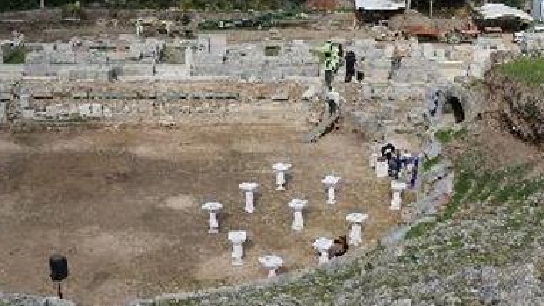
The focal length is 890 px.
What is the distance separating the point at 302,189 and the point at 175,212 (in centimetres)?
388

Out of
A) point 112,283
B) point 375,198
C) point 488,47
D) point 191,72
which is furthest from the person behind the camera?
point 488,47

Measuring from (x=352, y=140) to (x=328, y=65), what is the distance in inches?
209

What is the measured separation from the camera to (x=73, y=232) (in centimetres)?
2222

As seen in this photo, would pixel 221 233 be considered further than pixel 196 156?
No

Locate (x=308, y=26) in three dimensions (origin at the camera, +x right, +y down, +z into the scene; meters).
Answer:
(2.31, -7.92, 56.22)

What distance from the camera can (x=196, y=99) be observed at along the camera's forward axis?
32.8 meters

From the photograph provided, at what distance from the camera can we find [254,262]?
2037 centimetres

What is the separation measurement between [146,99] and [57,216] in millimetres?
10299

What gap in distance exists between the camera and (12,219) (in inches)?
912

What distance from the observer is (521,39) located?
43.6m

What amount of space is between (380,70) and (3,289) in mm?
21382

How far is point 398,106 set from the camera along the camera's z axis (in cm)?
3246

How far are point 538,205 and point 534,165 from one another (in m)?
3.41

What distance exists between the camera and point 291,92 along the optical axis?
110ft

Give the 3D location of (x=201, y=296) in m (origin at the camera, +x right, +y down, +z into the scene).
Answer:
(-1.29, 2.62, 16.16)

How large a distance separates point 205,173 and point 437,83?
11.4 meters

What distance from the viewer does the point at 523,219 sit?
55.4ft

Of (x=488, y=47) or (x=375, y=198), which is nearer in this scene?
(x=375, y=198)

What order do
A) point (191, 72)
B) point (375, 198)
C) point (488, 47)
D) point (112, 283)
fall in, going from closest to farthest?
point (112, 283) → point (375, 198) → point (191, 72) → point (488, 47)

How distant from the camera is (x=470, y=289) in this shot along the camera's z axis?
44.4 feet

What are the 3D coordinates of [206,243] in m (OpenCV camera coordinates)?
(-1.57, 2.20, 21.45)

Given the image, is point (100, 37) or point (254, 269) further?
point (100, 37)
